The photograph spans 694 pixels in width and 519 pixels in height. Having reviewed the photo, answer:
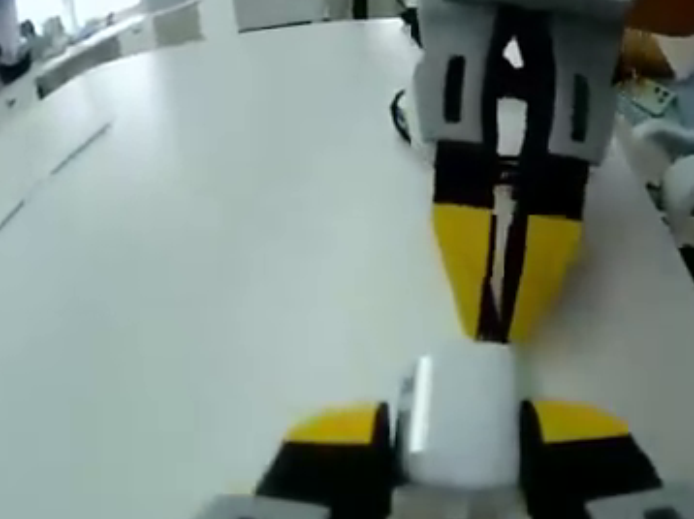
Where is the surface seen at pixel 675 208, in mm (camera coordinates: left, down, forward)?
(-398, -55, 378)

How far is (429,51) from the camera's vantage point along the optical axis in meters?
0.132

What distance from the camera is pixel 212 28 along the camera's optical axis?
3723 millimetres

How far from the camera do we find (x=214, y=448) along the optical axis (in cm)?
14.2

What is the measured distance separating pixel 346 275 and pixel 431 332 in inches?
2.09

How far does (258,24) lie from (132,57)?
451.6 cm

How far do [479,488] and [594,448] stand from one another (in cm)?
2.8

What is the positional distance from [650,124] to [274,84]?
69.2 cm

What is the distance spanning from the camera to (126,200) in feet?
0.974

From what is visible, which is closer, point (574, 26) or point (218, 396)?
point (574, 26)

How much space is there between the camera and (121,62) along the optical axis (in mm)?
879

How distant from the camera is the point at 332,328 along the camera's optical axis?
0.177 metres

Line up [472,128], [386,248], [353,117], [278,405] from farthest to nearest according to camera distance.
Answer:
[353,117] > [386,248] > [278,405] > [472,128]

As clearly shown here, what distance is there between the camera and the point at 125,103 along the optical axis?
0.530 m

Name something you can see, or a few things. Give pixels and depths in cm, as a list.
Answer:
- white charger adapter [460,419]: 9.6 cm
- white bench [132,312]: 20.3 cm

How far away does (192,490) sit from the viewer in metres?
0.129

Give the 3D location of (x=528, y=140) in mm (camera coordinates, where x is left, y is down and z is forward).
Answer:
(-67, -45, 137)

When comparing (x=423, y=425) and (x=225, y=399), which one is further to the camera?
(x=225, y=399)
